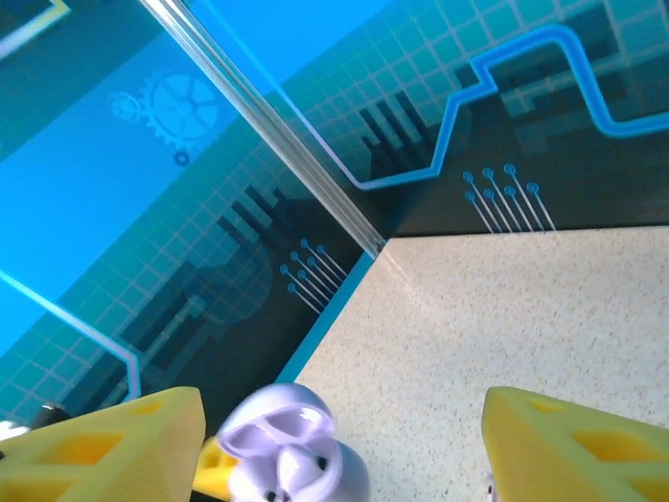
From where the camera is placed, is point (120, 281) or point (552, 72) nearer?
point (552, 72)

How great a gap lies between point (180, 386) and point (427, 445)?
468mm

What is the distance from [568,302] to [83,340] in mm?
736

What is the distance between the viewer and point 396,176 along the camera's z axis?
2.486 feet

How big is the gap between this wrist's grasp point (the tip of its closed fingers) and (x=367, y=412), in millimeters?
567

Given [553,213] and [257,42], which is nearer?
[553,213]

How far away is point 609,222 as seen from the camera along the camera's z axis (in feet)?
1.833

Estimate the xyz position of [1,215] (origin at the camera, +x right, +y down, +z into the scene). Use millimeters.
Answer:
(-504, -59, 610)

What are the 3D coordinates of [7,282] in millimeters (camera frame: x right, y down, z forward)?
(-498, 42, 615)

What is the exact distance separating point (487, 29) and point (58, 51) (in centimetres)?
64.6

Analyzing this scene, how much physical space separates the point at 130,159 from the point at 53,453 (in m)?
0.739

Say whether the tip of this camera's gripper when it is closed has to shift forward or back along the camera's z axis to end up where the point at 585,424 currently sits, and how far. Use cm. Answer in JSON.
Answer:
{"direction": "back", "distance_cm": 2.2}

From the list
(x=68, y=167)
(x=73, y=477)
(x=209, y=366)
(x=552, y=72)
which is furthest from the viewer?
(x=209, y=366)

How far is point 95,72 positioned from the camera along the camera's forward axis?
675 mm

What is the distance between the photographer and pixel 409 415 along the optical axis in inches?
22.31

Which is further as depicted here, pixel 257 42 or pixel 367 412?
pixel 257 42

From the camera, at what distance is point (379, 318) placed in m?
0.757

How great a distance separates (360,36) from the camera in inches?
22.41

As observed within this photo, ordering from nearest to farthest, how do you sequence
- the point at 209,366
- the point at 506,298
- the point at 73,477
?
the point at 73,477 < the point at 506,298 < the point at 209,366

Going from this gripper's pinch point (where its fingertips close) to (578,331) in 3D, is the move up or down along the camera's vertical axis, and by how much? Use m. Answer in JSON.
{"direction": "down", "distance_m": 0.057}

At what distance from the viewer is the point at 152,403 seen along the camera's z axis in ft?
0.270

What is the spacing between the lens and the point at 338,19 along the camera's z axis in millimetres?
569

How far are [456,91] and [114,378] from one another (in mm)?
706

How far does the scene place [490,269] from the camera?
0.660 meters

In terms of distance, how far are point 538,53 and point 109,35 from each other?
0.669m

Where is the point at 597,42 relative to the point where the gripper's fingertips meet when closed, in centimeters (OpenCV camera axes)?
(26.1, -24.8, 31.4)

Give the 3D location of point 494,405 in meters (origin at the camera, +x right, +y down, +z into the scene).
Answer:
(0.034, 0.032, 0.087)
